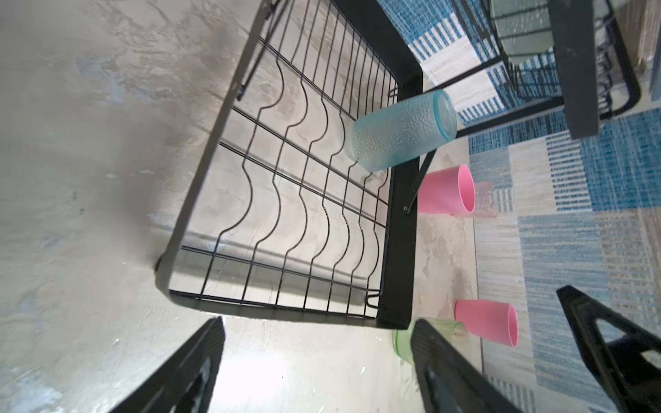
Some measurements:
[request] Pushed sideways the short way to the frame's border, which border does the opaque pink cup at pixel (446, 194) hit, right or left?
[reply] right
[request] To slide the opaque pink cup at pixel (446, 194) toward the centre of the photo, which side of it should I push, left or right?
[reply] right
